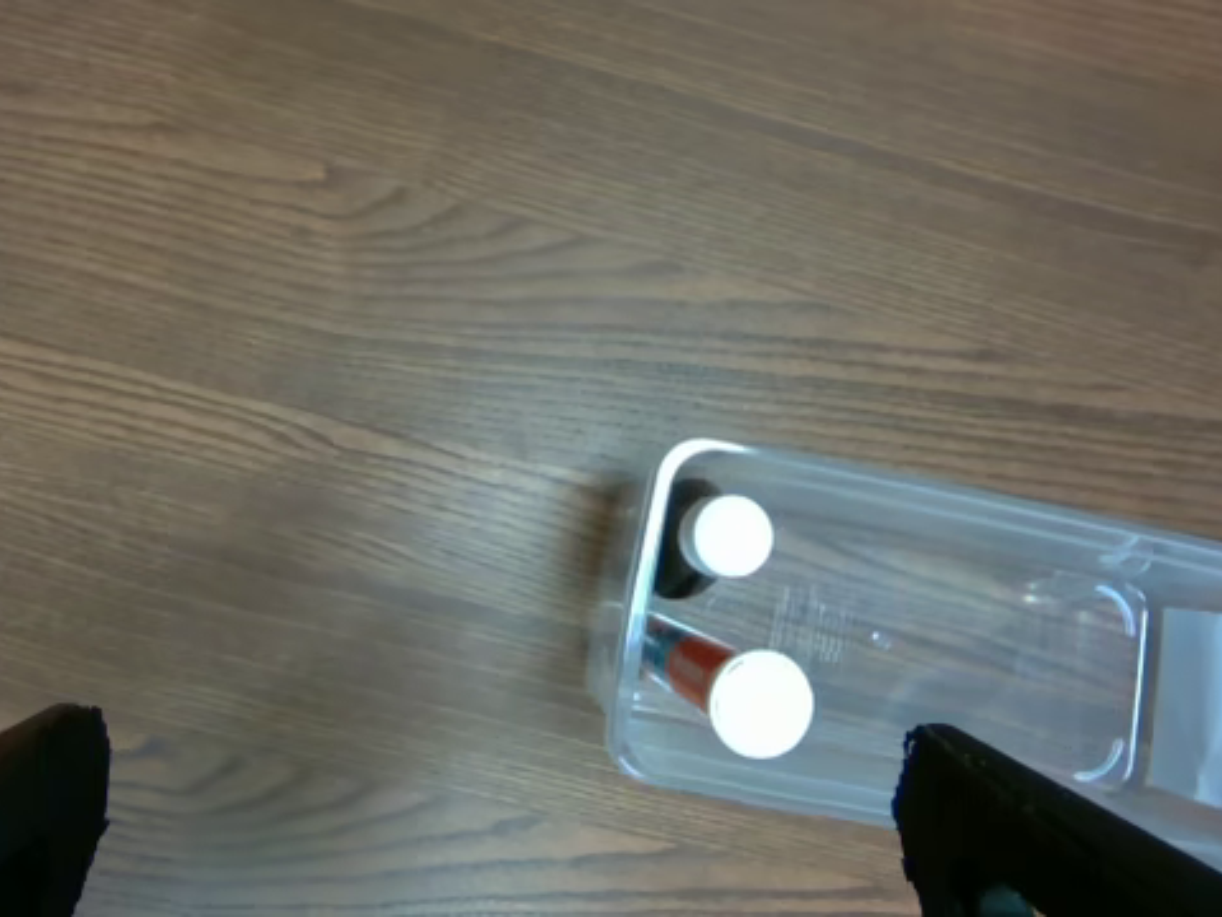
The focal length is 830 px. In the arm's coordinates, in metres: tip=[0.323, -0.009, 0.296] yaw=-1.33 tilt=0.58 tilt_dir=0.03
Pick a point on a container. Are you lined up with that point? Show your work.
Container: pixel (1006, 599)
Spot straight below the gripper: (412, 600)
Error right in the image ≈ 0.310 m
Error up in the image ≈ -0.001 m
Image right, in the arm's axes = (cos(yaw), sin(yaw)) = (cos(-1.33), sin(-1.33)) = (0.238, -0.971)
Image up, in the arm's axes = (-sin(yaw), cos(yaw)) = (0.971, 0.238)
Move = error right × image right + error up × image up = 0.310 × (0.238, -0.971) + (-0.001) × (0.971, 0.238) = (0.073, -0.301) m
Target = tip + move = (0.323, -0.009) + (0.073, -0.301) = (0.396, -0.310) m
Length of the move = √(0.073² + (-0.301)²) = 0.310 m
Lined up (within 0.02 m)? 0.310 ≥ 0.02, so no
